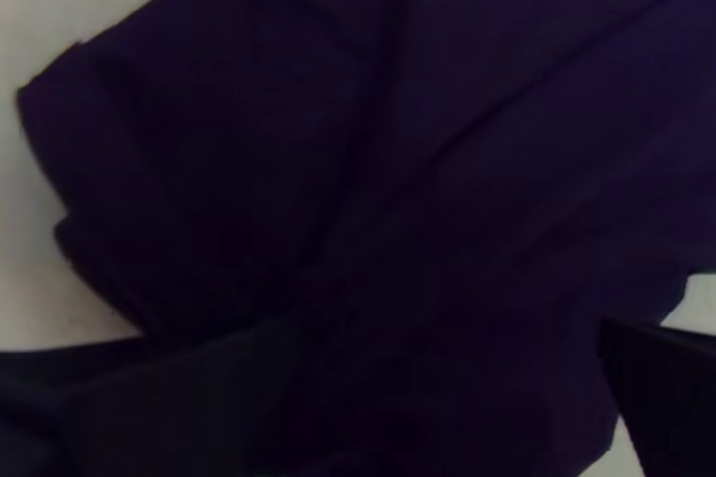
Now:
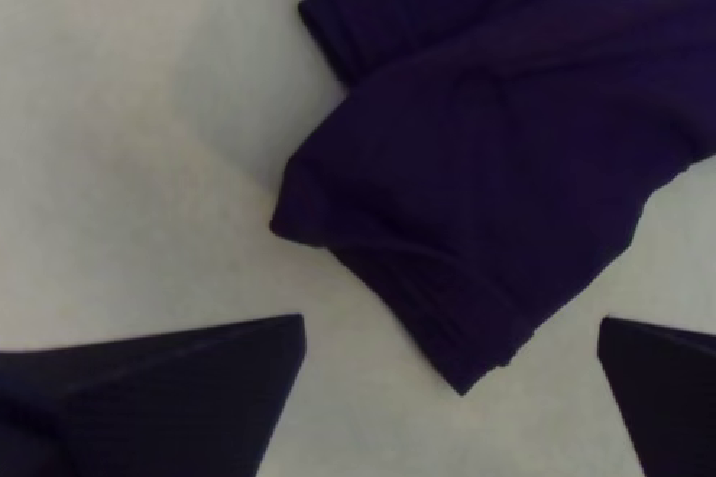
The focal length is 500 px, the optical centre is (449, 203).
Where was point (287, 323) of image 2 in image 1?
on the gripper
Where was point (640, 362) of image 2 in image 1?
on the gripper
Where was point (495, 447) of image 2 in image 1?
out of view
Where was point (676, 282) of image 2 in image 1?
hidden
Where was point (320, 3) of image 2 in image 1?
[85, 221]
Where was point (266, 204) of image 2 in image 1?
out of view
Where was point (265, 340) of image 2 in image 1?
on the gripper
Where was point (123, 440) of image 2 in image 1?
on the gripper
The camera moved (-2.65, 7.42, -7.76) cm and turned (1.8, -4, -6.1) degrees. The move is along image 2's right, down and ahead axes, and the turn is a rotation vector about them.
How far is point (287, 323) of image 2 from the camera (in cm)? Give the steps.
Match in image 1: it moves with the camera, so can't triangulate
Depth: about 9.9 cm
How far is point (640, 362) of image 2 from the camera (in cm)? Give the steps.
Match in image 1: it moves with the camera, so can't triangulate
Depth: about 8.8 cm
